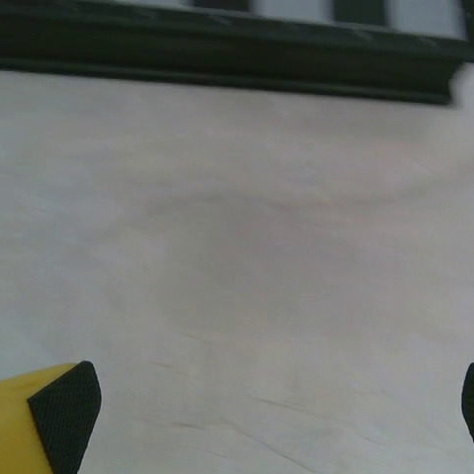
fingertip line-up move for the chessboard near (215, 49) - 3.6 cm to the left, 7.2 cm up
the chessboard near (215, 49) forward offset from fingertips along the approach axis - 17.5 cm
